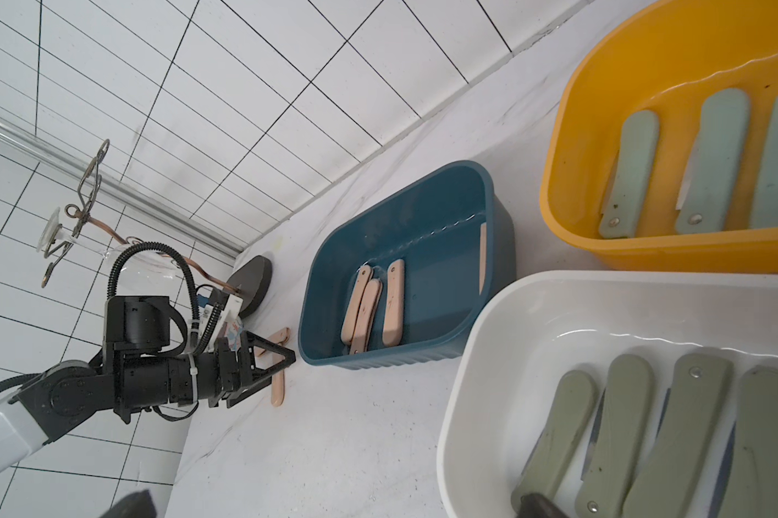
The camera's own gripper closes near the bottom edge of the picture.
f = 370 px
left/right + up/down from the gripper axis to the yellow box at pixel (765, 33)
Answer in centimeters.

right 26.0, then up 12.4

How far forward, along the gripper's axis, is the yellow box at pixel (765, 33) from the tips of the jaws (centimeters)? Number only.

20.8

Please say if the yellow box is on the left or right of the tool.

right

